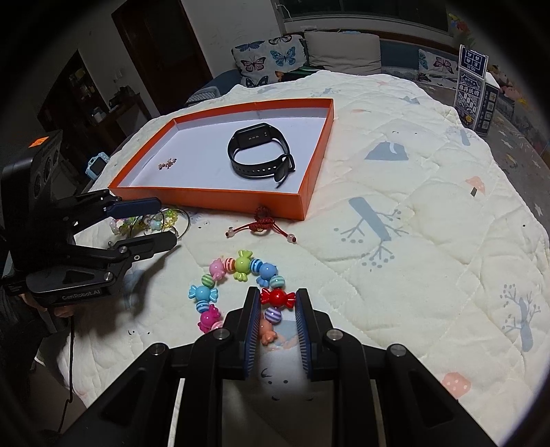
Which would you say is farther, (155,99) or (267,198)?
(155,99)

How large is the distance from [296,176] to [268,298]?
0.121 m

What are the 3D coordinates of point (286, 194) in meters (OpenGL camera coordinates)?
(0.007, 0.030, -0.145)

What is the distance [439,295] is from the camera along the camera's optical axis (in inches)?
3.97

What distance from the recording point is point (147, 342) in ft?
0.425

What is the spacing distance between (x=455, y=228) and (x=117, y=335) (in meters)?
0.301

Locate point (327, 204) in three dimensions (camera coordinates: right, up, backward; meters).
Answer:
(0.041, 0.027, -0.165)

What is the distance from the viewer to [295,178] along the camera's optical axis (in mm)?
194

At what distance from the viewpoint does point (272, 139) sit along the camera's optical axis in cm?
24.4

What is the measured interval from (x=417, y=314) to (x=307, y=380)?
75 millimetres

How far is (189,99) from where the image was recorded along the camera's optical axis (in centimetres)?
117.3

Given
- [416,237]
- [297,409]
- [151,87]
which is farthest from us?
[151,87]

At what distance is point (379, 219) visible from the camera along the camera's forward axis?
0.469 feet

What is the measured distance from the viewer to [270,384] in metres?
0.099

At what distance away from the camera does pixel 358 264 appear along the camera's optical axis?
129 millimetres

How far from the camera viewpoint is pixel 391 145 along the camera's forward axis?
18.5 cm

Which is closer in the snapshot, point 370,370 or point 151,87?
point 370,370

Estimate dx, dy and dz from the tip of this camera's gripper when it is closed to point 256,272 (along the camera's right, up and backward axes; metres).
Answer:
(-0.014, 0.013, -0.012)

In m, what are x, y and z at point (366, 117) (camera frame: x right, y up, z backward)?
(0.121, 0.160, -0.229)

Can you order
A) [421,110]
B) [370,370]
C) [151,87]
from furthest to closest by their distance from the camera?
[151,87], [421,110], [370,370]

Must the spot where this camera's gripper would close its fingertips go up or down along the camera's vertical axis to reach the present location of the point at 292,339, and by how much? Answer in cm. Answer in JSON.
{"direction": "down", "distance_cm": 2.3}

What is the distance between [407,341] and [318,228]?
10.0cm

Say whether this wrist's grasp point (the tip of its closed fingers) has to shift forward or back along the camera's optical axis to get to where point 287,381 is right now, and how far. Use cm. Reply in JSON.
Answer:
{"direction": "back", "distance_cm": 3.1}

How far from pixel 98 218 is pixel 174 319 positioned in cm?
13.3

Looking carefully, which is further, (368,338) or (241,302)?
(241,302)

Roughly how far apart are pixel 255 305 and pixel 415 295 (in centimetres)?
9.7

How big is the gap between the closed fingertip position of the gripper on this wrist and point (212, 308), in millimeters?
44
